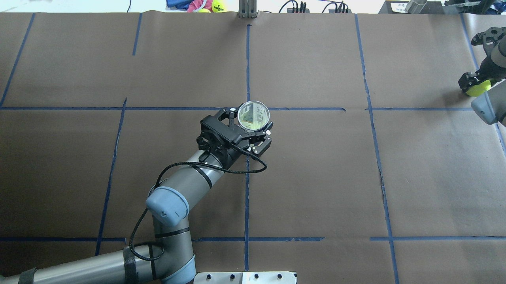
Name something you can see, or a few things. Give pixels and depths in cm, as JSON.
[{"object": "small metal cup", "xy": [413, 6], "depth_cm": 107.6}, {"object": "pink cloth", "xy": [194, 6], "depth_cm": 115.9}, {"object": "aluminium frame post", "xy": [247, 8], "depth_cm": 99.2}, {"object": "blue cloth", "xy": [180, 5], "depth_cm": 117.5}, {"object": "spare tennis ball on desk", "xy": [218, 6], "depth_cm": 112.0}]
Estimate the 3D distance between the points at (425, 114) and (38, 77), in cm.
128.7
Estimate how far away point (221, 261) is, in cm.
73.6
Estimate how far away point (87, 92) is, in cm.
91.7
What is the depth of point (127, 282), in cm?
53.9
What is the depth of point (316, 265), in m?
0.734
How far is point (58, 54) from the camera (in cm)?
96.8
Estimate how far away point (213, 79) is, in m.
0.936
